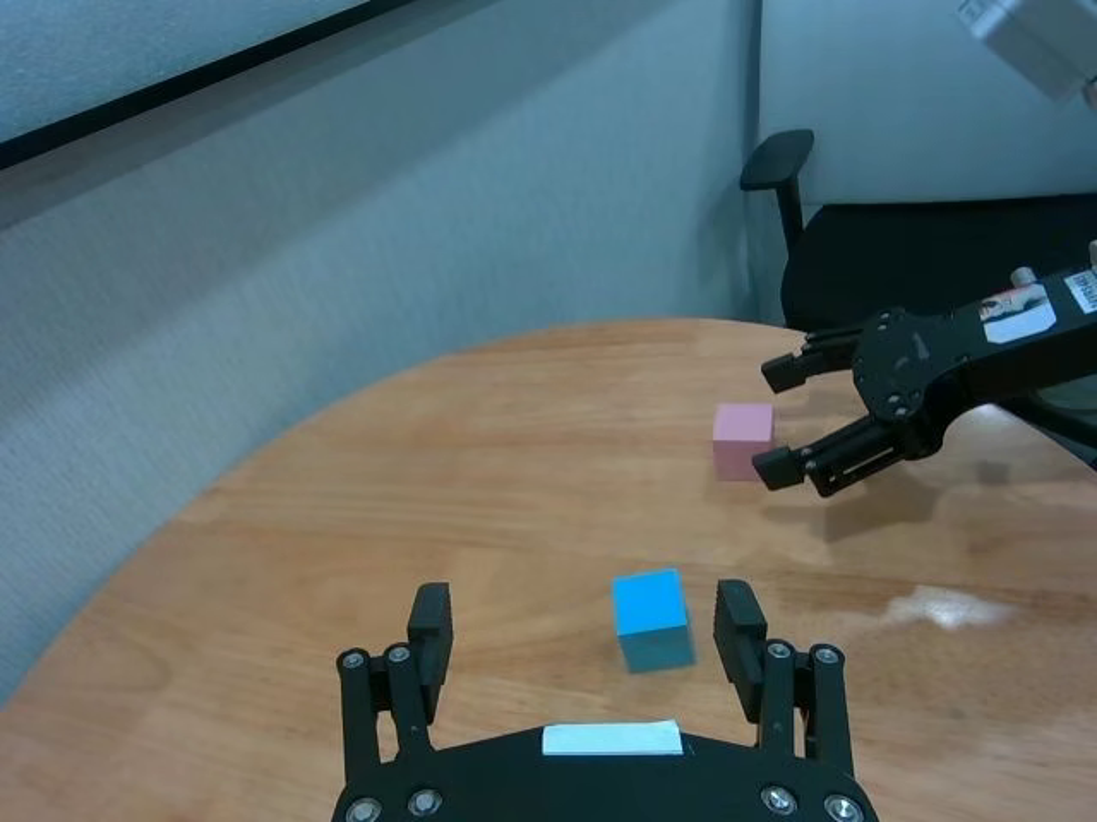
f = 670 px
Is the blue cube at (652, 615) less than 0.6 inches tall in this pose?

No.

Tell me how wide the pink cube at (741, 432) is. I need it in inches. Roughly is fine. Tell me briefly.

Best guess: 1 inch.

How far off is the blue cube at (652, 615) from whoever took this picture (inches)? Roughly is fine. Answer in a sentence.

The camera is 11 inches from the blue cube at (652, 615).

